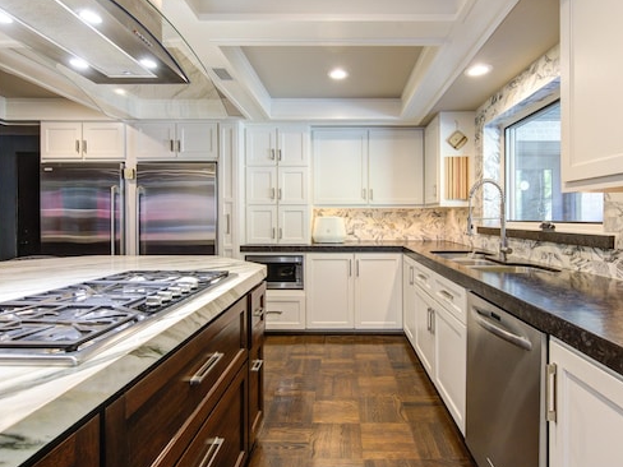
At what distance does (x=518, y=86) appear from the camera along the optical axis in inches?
92.6

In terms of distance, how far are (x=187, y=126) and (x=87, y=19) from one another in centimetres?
271

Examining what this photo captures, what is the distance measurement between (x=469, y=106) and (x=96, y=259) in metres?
3.11

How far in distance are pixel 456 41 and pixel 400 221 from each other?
93.9 inches

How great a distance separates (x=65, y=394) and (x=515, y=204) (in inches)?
118

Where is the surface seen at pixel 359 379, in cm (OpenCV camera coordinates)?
(37, 108, 265)

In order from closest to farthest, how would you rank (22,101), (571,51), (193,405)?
(193,405) → (571,51) → (22,101)

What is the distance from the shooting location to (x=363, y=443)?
6.26 ft

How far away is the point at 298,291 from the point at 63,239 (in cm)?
235

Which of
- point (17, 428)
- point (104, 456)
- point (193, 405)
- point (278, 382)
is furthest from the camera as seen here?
point (278, 382)

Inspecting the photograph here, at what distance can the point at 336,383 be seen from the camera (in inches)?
103

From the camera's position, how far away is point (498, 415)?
1338mm

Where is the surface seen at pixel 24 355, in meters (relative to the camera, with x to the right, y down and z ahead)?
(-0.49, 0.21, 0.67)

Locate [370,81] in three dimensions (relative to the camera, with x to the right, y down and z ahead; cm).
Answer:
(55, -138, 316)

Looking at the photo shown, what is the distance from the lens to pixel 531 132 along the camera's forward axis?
8.15 feet

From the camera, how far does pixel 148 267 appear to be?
1.89 meters

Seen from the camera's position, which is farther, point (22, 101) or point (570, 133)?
point (22, 101)

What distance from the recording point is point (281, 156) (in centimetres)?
382

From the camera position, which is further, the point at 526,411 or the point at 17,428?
the point at 526,411

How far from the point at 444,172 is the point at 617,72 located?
2.18 metres

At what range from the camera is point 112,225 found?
369 centimetres

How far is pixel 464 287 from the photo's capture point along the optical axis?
1735mm
